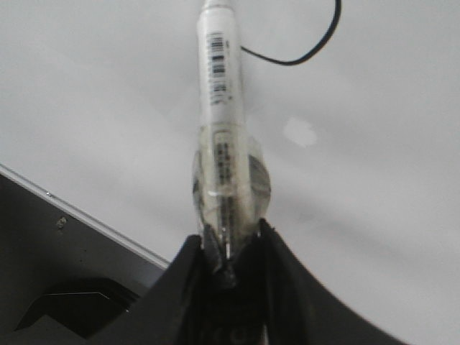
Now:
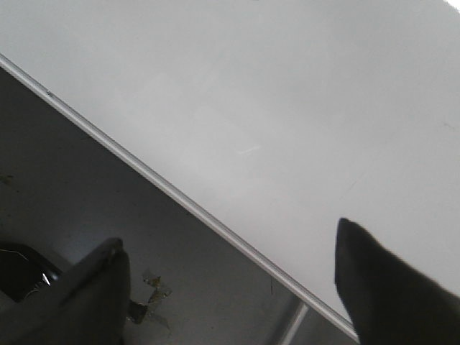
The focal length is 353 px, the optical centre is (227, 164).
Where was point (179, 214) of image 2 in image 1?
hidden
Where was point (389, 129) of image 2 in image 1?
out of view
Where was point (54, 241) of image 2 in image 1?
[133, 269]
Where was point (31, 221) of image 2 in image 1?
[107, 252]
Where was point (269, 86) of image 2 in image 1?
[341, 194]
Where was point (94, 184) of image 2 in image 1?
hidden
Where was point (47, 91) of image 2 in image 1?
[49, 192]
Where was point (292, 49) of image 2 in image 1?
[378, 142]
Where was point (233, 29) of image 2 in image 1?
[260, 115]
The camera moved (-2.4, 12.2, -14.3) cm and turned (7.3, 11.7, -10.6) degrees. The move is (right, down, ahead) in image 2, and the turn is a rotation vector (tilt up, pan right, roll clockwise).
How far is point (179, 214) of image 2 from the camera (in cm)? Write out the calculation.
Match in image 1: hidden, so can't triangulate
Estimated depth ≈ 112.4 cm
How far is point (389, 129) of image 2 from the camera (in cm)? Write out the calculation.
Match in image 1: out of view, so can't triangulate
Estimated depth ≈ 31.3 cm
